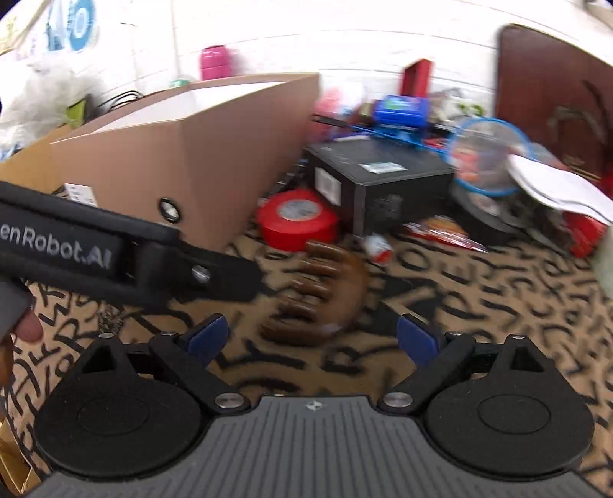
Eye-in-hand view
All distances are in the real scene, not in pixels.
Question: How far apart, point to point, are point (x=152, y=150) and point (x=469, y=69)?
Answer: about 0.469 m

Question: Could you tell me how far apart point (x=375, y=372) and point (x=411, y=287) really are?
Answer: about 0.072 m

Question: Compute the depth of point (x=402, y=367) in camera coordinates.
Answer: about 0.147 m

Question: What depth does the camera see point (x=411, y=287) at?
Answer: about 0.193 m

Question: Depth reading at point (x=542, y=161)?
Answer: about 0.232 m

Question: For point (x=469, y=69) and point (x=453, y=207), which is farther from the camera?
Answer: point (x=469, y=69)

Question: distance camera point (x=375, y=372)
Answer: about 0.146 m

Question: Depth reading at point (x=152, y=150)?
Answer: about 0.175 m

